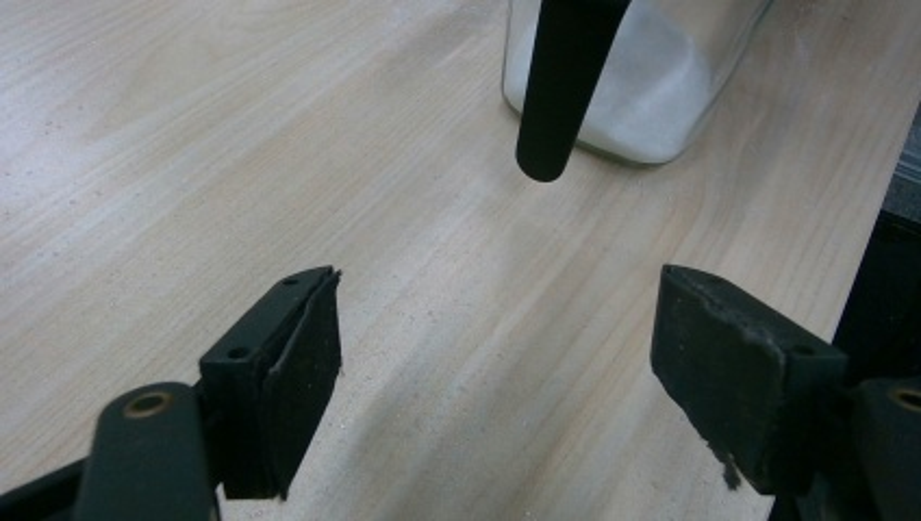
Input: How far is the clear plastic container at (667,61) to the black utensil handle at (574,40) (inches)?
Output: ~4.4 inches
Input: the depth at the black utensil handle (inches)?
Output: ~4.2 inches
